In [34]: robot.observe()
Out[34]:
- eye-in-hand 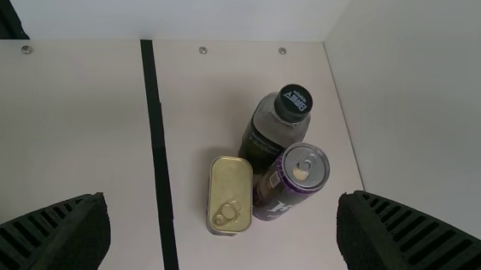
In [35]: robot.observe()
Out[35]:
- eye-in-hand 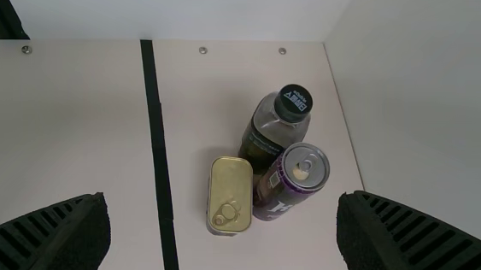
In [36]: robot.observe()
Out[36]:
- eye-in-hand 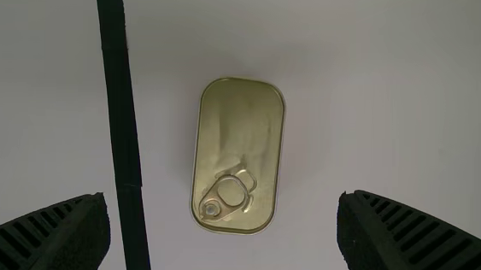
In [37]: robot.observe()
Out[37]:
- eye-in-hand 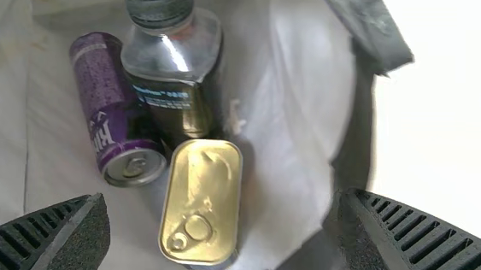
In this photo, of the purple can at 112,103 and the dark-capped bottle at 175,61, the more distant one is the purple can.
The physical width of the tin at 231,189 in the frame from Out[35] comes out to 2.2 inches.
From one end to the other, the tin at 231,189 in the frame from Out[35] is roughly 4.0 inches.
